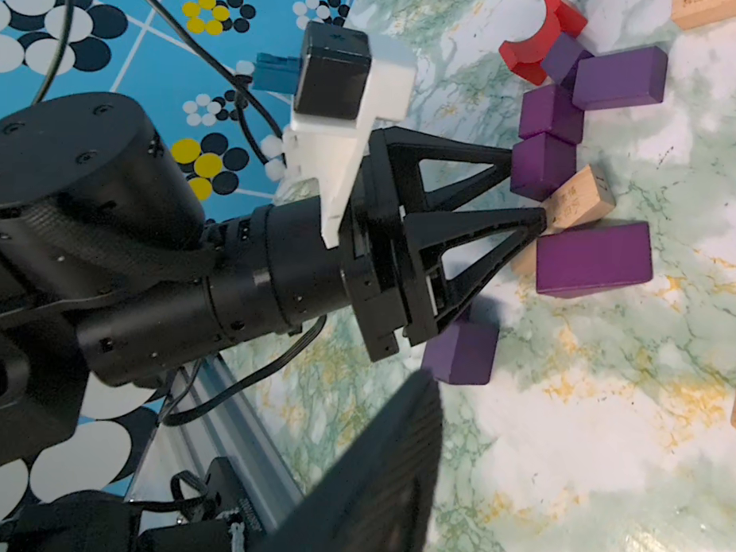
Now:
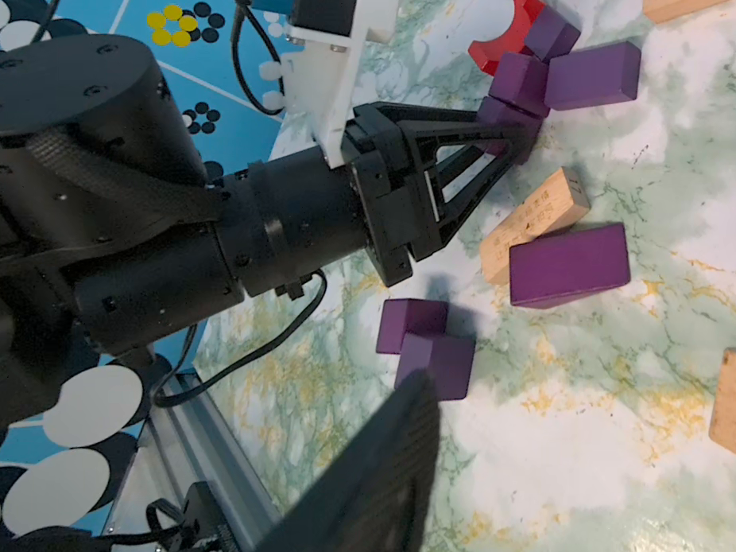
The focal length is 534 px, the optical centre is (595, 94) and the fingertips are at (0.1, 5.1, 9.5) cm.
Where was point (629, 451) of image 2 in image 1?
[649, 438]
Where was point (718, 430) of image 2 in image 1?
out of view
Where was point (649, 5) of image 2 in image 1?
[677, 12]
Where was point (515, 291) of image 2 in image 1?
[541, 280]
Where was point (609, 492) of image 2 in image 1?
[628, 476]
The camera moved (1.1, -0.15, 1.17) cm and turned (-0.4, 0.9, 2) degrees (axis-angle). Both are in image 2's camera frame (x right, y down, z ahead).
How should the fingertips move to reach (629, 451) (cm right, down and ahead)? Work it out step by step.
Match in image 1: (649, 438)
Lens distortion: small
With the camera's turn undone = (649, 438) rotated by (0.4, -0.9, -2) degrees = (652, 430)
Parallax in x = 652 - 629 = 23 px
Pixels from centre = 652 - 595 = 57 px
Depth = (focal length * move right - pixels from centre * move ahead) / parallax = (534 * 1.1 - 57 * 1.17) / 23 = (587.4 - 66.69) / 23 = 520.71 / 23 = 22.6 cm
Right of the camera ≈ 1.4 cm
Down from the camera ≈ 14.1 cm
From the fingertips = (right, down, depth) - fingertips = (1.4, 14.1, 22.6) - (0.1, 5.1, 9.5) = (1.3, 9.0, 13.1) cm
Between the fingers? no
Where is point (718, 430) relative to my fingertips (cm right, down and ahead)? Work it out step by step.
Match in image 1: out of view, so can't triangulate
Depth by eye ≈ 18.4 cm
Right of the camera ≈ 4.2 cm
Down from the camera ≈ 10.8 cm
From the fingertips = (right, down, depth) - fingertips = (4.2, 10.8, 18.4) - (0.1, 5.1, 9.5) = (4.1, 5.7, 8.9) cm
Between the fingers? no
